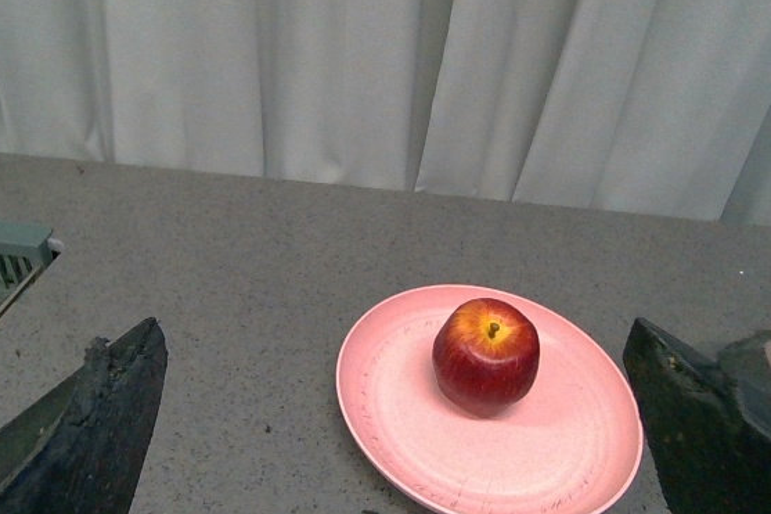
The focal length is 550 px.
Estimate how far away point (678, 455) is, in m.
0.085
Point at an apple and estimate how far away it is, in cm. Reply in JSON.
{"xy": [485, 351], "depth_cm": 39.2}
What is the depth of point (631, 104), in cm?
64.8
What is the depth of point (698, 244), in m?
0.662
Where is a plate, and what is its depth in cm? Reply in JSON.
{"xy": [543, 466], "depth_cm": 39.3}
